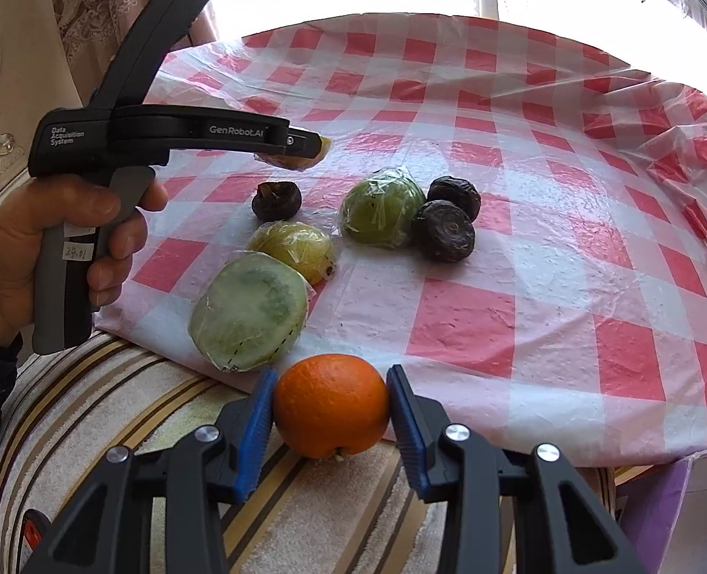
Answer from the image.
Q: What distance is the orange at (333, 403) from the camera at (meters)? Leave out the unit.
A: 0.096
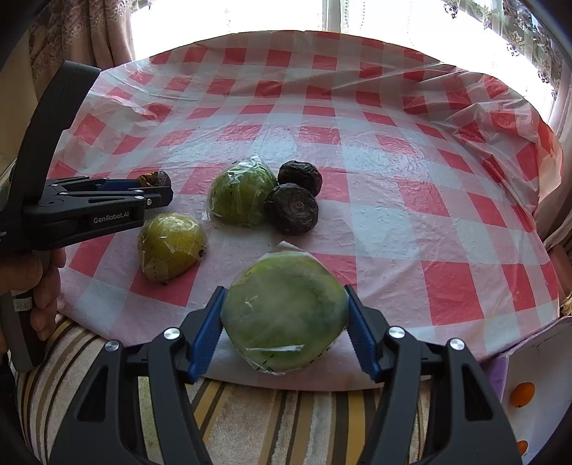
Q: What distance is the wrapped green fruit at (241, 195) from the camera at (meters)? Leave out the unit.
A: 0.161
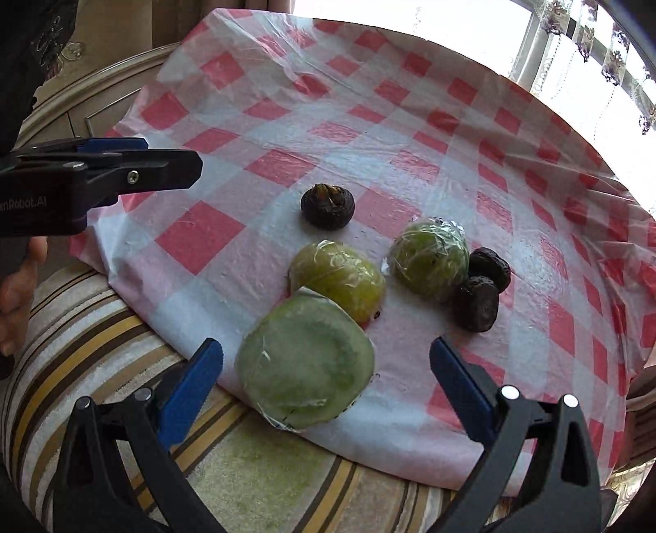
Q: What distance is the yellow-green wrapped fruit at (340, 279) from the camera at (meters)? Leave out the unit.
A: 0.138
